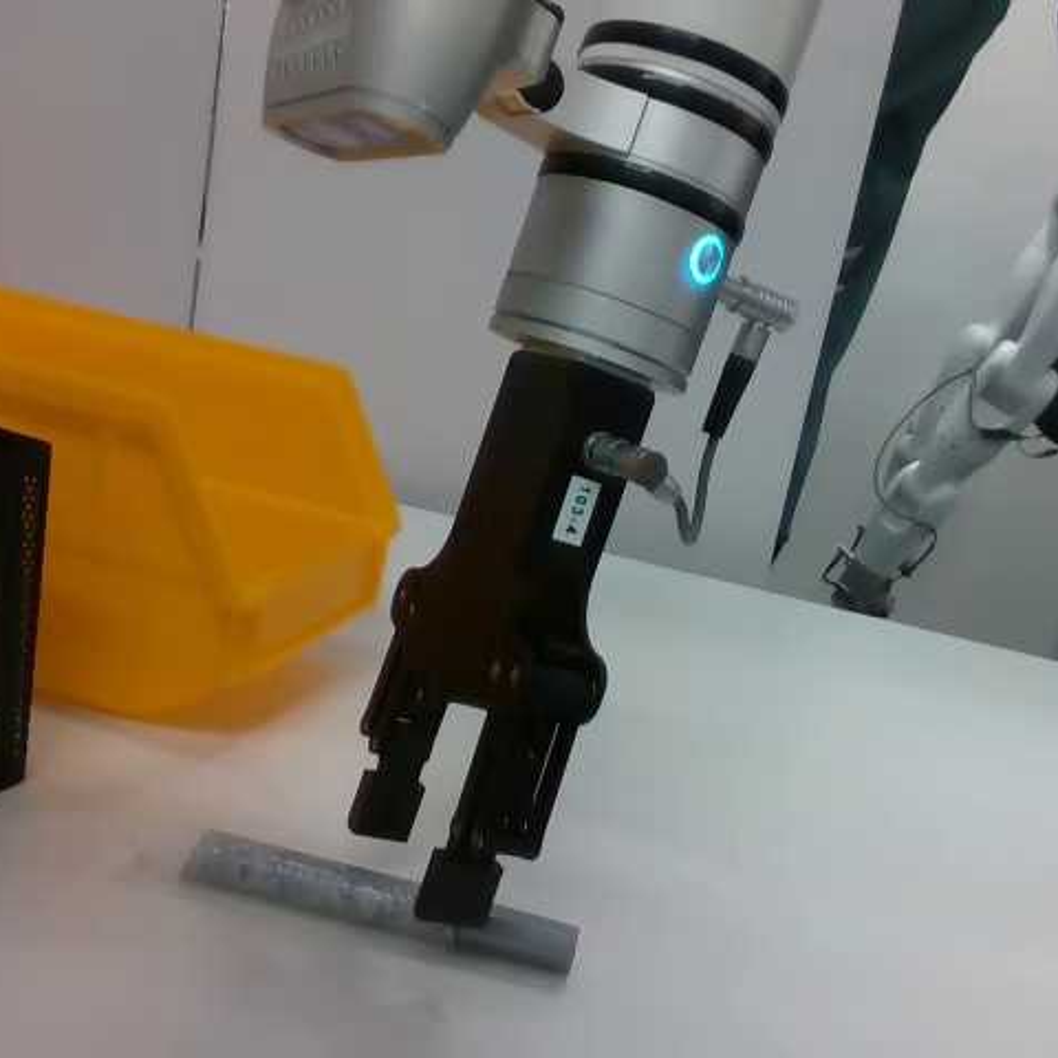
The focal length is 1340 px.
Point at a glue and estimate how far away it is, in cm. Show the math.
Location: (287, 880)
Edge pixels: (190, 853), (574, 952)
Apparent span = √((574 − 190)² + (952 − 853)²) = 397 px
True span ≈ 11.3 cm
Distance = focal length × true span ÷ apparent span = 1340 × 11.3 ÷ 397 = 38.1 cm
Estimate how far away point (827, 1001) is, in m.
0.386
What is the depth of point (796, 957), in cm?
40.6
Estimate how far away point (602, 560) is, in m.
0.803
